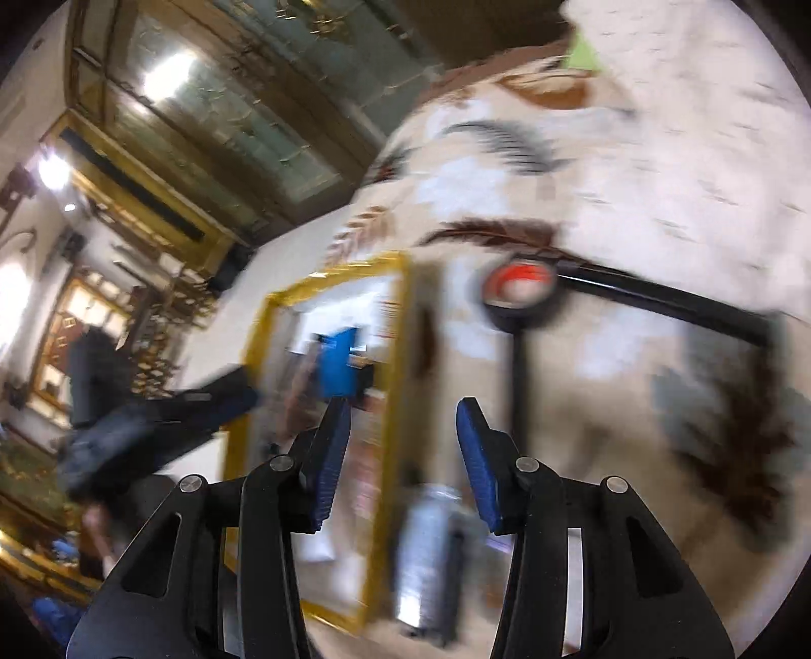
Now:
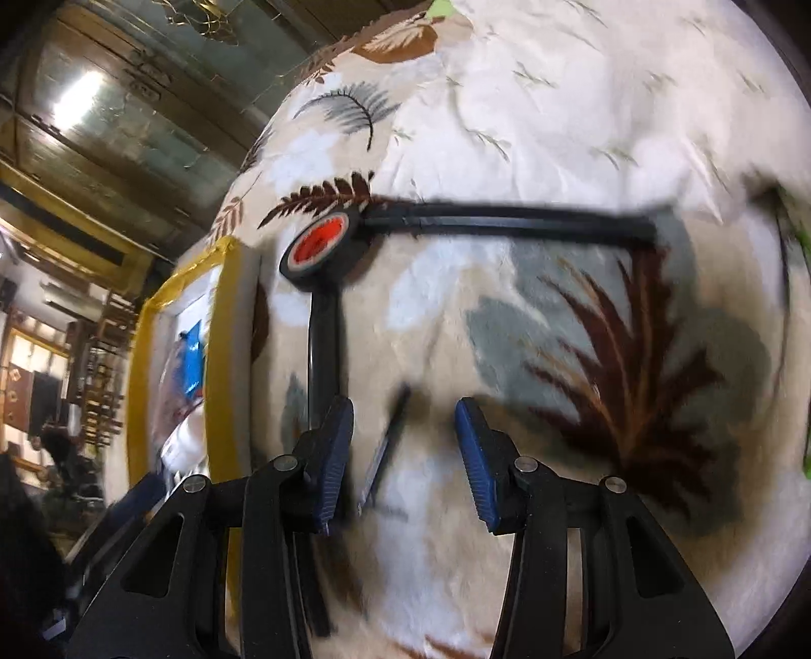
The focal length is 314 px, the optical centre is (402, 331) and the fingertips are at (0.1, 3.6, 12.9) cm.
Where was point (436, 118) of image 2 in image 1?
[629, 195]
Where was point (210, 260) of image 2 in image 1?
[363, 270]
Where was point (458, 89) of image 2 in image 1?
[653, 175]
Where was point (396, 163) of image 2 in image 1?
[590, 227]
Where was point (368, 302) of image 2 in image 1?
[559, 350]
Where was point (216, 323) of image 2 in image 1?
[398, 339]
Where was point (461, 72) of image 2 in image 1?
[653, 159]
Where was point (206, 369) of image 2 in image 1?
[383, 385]
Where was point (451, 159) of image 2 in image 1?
[644, 240]
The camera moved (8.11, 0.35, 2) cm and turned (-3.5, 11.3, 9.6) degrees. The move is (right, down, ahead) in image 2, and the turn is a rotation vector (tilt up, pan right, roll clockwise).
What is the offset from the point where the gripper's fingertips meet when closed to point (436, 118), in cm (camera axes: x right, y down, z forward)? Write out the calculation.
Same point in image 1: (629, 195)
Lens distortion: too large to triangulate
Depth by eye: about 15.0 cm
Right of the camera: about 2.0 cm
Down from the camera: about -12.3 cm
Offset = (right, down, depth) - fingertips = (2.0, -12.3, 15.0) - (0.1, 3.6, 12.9) = (1.9, -15.9, 2.1) cm
Between the fingers? no
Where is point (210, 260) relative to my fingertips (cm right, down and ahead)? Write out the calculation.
Same point in image 1: (363, 270)
Lens distortion: too large to triangulate
Depth by eye: about 24.9 cm
Right of the camera: about -18.0 cm
Down from the camera: about -6.6 cm
Offset = (right, down, depth) - fingertips = (-18.0, -6.6, 24.9) - (0.1, 3.6, 12.9) = (-18.1, -10.2, 12.0) cm
Between the fingers? no
